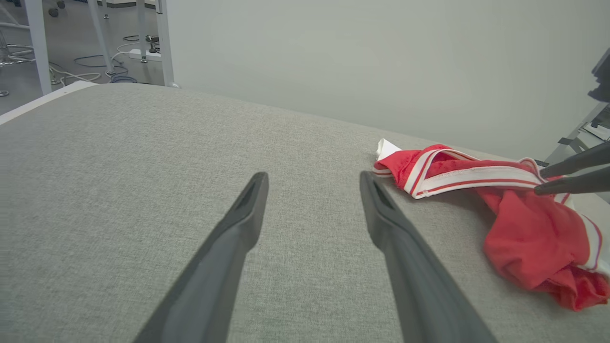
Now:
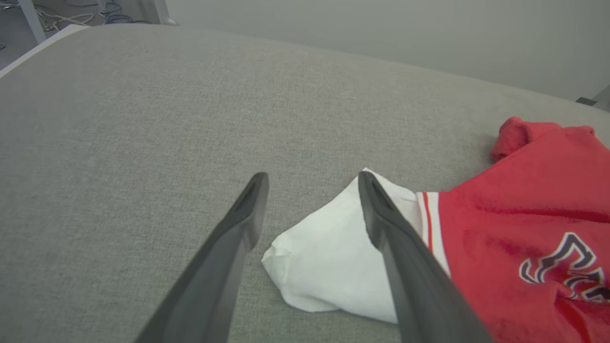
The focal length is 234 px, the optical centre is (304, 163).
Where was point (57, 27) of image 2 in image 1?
[63, 82]
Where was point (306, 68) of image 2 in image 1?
[290, 127]
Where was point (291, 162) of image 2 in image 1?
[273, 199]
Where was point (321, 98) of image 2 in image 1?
[302, 150]
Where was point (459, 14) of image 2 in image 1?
[419, 91]
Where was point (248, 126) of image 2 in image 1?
[237, 169]
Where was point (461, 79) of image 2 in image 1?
[422, 141]
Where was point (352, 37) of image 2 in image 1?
[332, 107]
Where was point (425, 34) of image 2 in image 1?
[393, 106]
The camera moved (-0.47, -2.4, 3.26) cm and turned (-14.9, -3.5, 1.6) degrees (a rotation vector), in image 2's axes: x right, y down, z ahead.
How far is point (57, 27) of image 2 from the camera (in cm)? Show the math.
Match in image 1: (63, 82)
Lens distortion: too large to triangulate
Estimated depth: about 89.5 cm
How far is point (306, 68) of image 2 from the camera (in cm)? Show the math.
Match in image 1: (290, 127)
Lens distortion: small
Corrected for the turn = (290, 127) rotated by (14.9, 3.5, -1.6) degrees = (302, 61)
Parallax in y = 61 - 68 = -7 px, too small to triangulate
Estimated depth: about 30.7 cm
